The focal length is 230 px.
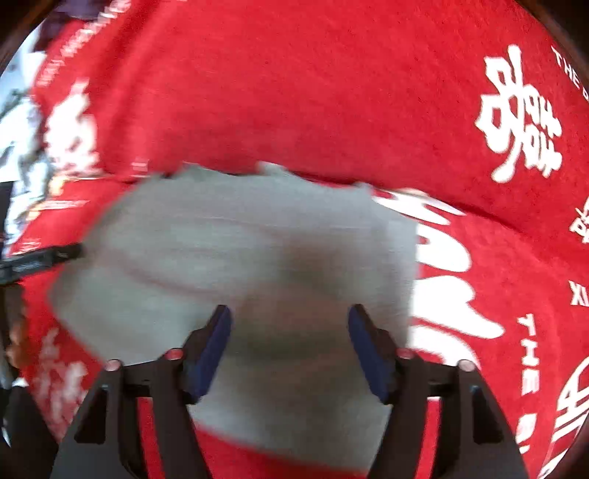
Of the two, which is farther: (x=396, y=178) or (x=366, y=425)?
(x=396, y=178)

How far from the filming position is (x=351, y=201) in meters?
0.244

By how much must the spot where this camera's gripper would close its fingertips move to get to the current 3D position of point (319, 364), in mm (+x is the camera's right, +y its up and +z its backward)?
(19, -41, -10)

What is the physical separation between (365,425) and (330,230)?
171 mm

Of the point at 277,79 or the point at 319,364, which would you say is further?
the point at 277,79

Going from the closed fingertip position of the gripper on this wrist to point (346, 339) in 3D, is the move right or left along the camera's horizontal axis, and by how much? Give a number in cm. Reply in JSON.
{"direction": "right", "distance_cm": 3.9}

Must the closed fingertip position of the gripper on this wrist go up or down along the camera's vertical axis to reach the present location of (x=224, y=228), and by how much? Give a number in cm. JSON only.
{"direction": "up", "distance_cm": 5.9}

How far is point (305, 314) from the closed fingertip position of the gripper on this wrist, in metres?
0.037

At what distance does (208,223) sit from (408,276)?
208 millimetres

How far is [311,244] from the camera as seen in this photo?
205 millimetres

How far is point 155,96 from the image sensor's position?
23.0 centimetres

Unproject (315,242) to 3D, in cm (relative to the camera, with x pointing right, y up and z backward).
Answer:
(2.4, 0.8, -20.7)

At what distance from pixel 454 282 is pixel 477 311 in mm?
40

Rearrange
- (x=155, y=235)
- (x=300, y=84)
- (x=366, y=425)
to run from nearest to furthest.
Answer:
(x=366, y=425) → (x=300, y=84) → (x=155, y=235)

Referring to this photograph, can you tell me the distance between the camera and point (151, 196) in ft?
0.941

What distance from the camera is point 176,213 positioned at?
254 mm

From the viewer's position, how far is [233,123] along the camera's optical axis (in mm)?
236

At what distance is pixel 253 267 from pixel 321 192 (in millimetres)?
127

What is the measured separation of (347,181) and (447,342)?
216mm

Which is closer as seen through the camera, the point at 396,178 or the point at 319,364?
the point at 319,364

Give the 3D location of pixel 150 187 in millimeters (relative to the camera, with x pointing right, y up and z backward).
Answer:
(-225, 102, -307)

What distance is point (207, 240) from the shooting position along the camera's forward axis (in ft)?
0.707

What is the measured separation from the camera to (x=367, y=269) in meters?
0.185

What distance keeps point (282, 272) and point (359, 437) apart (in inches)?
5.59

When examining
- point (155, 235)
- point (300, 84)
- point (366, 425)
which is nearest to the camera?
point (366, 425)

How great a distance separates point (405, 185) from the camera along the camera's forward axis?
9.95 inches

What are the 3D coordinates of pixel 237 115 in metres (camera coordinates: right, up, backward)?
(-0.062, 0.160, -0.228)
